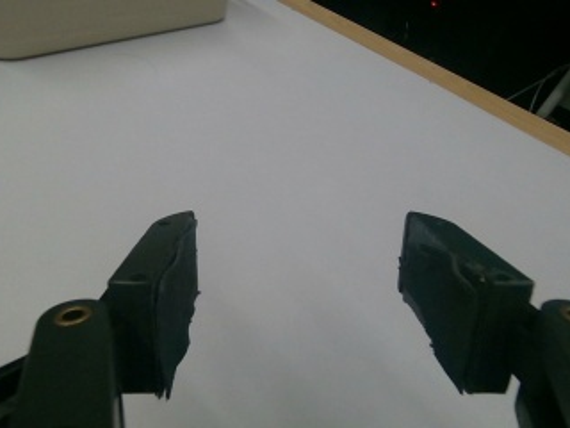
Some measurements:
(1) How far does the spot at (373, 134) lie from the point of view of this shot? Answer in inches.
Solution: Roughly 12.6 in from the viewpoint.
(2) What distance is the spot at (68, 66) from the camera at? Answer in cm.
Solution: It's about 31.1 cm away.
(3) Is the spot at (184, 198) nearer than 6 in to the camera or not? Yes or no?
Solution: No.
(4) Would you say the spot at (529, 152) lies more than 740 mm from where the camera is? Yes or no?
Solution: No.
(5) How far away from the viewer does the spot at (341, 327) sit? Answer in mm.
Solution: About 195 mm.
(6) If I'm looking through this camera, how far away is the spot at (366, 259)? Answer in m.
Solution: Roughly 0.228 m from the viewpoint.
